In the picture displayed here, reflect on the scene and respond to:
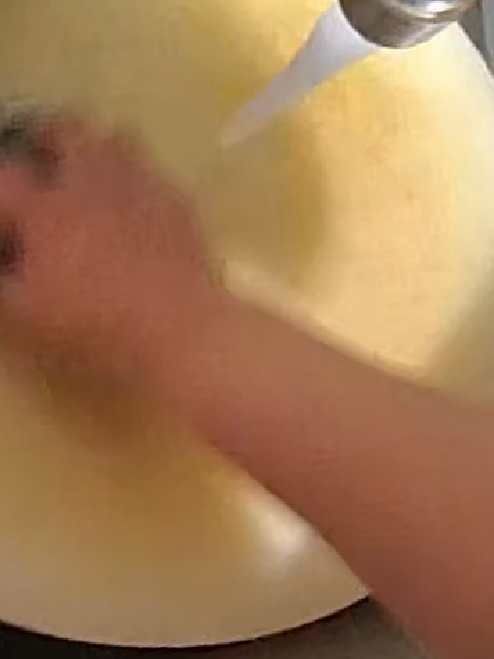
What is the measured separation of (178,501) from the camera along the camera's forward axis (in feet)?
1.369

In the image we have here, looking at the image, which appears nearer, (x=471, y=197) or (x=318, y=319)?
(x=318, y=319)

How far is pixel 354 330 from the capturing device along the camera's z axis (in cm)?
46.7

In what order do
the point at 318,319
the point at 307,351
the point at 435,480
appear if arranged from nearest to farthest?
the point at 435,480, the point at 307,351, the point at 318,319

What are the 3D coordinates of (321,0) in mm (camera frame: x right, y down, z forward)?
(42, -186, 520)

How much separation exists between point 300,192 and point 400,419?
0.635 feet

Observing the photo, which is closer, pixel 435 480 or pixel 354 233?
pixel 435 480

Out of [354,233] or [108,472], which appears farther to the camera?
[354,233]

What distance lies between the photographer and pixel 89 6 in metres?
0.474

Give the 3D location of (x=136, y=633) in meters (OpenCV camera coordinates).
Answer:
(-0.047, 0.127, 0.414)

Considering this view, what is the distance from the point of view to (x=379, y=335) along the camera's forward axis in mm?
470

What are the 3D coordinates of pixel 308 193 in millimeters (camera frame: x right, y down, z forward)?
(32, -71, 486)

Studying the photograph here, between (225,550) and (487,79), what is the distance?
1.017 ft

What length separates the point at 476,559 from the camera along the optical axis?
0.302m

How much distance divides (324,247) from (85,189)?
0.496 ft

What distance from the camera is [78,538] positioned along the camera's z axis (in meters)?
0.408

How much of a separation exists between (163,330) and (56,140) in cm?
9.5

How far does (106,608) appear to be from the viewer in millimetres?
410

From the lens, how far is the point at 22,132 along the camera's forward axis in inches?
15.15

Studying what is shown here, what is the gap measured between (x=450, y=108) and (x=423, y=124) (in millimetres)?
22

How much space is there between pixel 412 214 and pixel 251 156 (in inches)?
3.62

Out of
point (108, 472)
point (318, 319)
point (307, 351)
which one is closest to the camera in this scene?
point (307, 351)

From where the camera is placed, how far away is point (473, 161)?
526 mm
